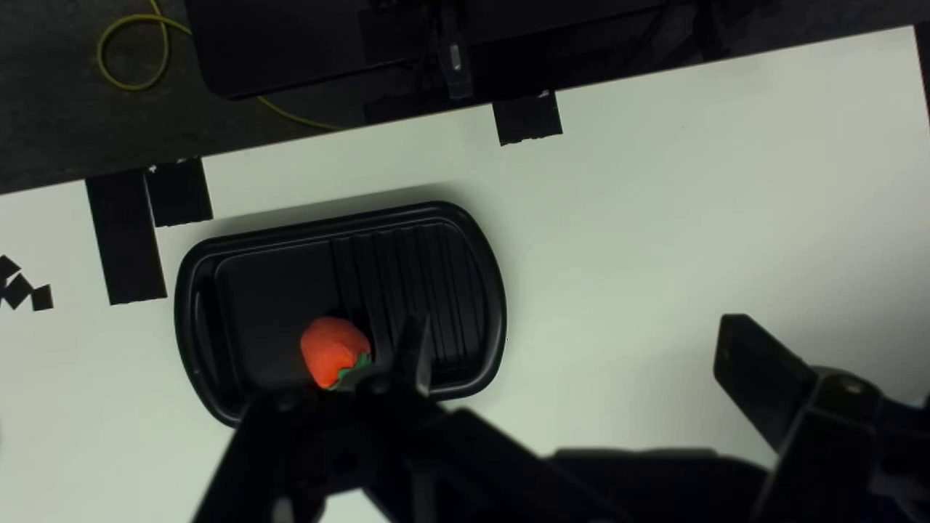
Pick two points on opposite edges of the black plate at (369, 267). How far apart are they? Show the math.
True size ≈ 25.9 cm
Edge pixels: (177, 338), (503, 291)
Size in pixels = √((503 - 177)² + (338 - 291)²) = 329 px
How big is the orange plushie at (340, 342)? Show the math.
True size ≈ 4.5 cm
Edge pixels: (306, 365), (359, 330)
Size in pixels = √((359 - 306)² + (365 - 330)²) = 64 px
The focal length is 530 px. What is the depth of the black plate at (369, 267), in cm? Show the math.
Distance = focal length × true size / size in pixels = 530 × 25.9 / 329 = 41.7 cm
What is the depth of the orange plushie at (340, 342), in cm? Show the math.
Distance = focal length × true size / size in pixels = 530 × 4.5 / 64 = 37.3 cm
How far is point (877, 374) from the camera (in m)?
0.424
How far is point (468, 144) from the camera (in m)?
0.420
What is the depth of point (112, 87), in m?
1.221
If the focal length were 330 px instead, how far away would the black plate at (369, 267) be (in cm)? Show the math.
Distance = focal length × true size / size in pixels = 330 × 25.9 / 329 = 26.0 cm
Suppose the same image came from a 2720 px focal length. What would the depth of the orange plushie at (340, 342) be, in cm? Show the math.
Distance = focal length × true size / size in pixels = 2720 × 4.5 / 64 = 191.2 cm
